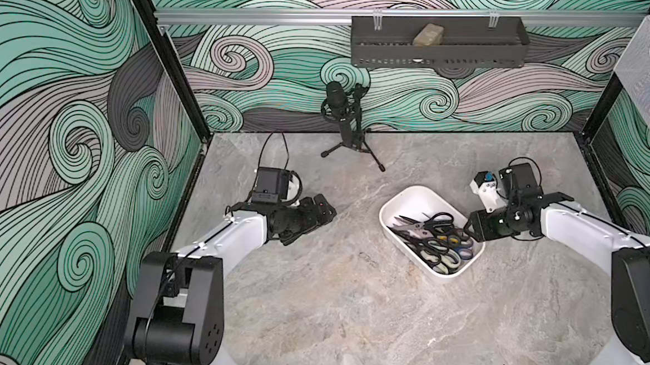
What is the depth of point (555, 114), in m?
1.24
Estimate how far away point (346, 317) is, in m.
0.88
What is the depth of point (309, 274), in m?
0.94
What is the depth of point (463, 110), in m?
1.22
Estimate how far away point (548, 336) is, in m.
0.85
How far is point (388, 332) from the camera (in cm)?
85.9
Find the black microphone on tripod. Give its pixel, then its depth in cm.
(343, 103), 98.2 cm
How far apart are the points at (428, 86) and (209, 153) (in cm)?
67.2
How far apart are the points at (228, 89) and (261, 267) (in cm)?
52.7
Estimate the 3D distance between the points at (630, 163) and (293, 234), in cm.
89.8
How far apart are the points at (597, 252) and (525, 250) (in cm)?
43.4
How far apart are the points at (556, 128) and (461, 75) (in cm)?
38.4
